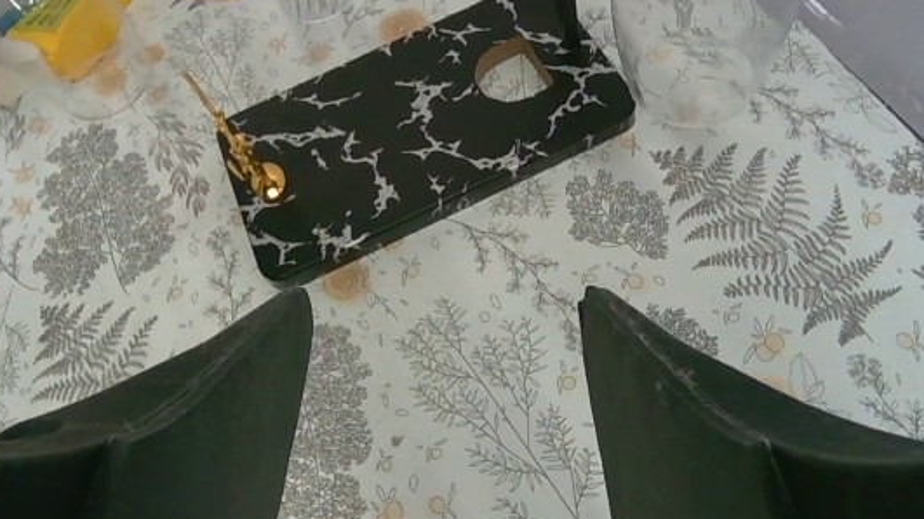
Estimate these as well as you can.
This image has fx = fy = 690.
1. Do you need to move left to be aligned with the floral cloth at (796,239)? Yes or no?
No
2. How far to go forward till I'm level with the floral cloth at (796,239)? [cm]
16.6 cm
